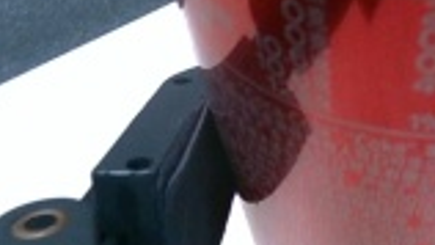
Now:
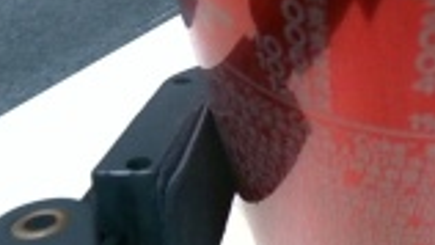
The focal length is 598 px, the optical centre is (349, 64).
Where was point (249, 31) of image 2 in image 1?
on the gripper
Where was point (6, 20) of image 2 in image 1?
out of view
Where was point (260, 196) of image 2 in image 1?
on the gripper
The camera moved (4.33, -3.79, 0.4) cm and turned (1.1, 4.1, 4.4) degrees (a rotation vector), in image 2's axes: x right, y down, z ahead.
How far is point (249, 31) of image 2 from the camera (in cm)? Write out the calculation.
In image 1: it moves with the camera, so can't triangulate
Estimated depth ≈ 5.5 cm
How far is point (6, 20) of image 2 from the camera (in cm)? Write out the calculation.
In image 1: out of view, so can't triangulate
Estimated depth ≈ 138.1 cm
